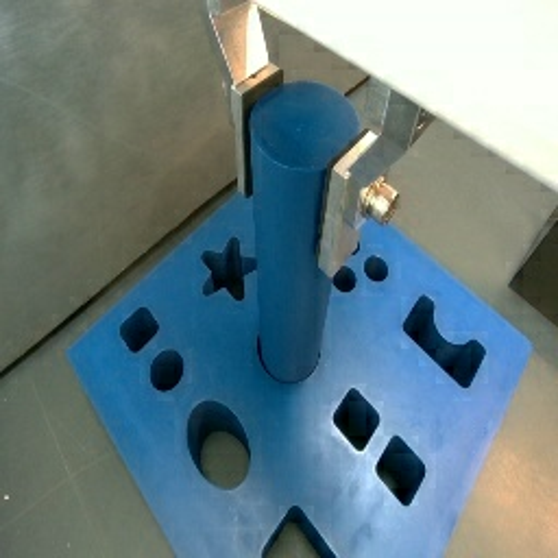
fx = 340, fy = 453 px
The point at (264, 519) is 5.1 cm above the tabletop.
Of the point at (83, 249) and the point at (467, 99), the point at (83, 249) is lower.
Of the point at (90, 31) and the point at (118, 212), the point at (118, 212) is lower.
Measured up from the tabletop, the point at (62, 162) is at 7.3 cm.
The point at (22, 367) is 0.0 cm above the tabletop.
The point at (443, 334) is 5.1 cm above the tabletop.
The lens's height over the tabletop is 26.5 cm.
